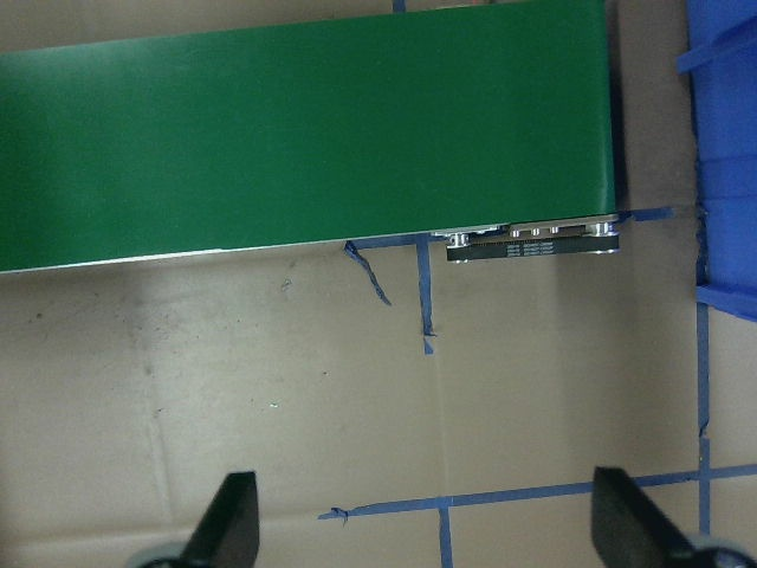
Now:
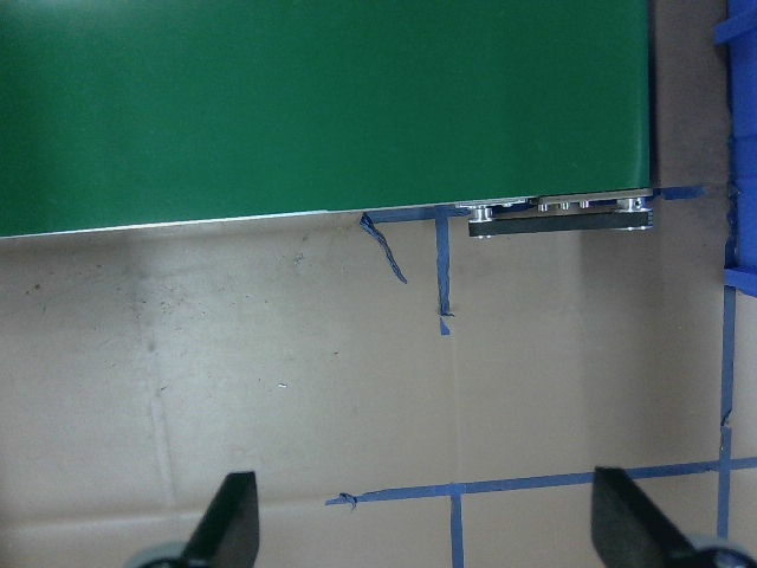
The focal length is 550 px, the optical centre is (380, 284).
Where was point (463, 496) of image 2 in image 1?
[450, 509]
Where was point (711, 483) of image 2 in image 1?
[692, 492]
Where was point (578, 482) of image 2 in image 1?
[561, 493]
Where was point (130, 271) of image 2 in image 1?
[127, 299]
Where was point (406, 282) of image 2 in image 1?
[390, 304]
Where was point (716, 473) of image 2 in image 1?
[696, 483]
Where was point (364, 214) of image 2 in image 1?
[349, 242]
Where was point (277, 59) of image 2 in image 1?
[260, 101]
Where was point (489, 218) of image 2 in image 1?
[465, 243]
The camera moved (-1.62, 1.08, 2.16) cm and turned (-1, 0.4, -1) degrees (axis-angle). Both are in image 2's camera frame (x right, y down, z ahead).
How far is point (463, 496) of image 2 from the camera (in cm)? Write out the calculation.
Same point in image 1: (450, 509)
Lens distortion: small
Without the rotation = (450, 509) rotated by (1, -0.4, 1) degrees = (442, 499)
Shift in x = 442 - 463 = -21 px
Pixels from centre = 442 - 380 = 62 px
Depth = (focal length · move right - pixels from centre · move ahead) / shift = (550 · (-1.62) - 62 · 2.16) / (-21) = (-891 - 133.92) / (-21) = -1024.92 / (-21) = 48.8 cm
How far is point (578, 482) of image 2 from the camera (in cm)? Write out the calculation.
Same point in image 1: (561, 493)
Lens distortion: small
Without the rotation = (561, 493) rotated by (1, -0.4, 1) degrees = (552, 485)
Shift in x = 552 - 578 = -26 px
Pixels from centre = 552 - 380 = 172 px
Depth = (focal length · move right - pixels from centre · move ahead) / shift = (550 · (-1.62) - 172 · 2.16) / (-26) = (-891 - 371.52) / (-26) = -1262.52 / (-26) = 48.6 cm
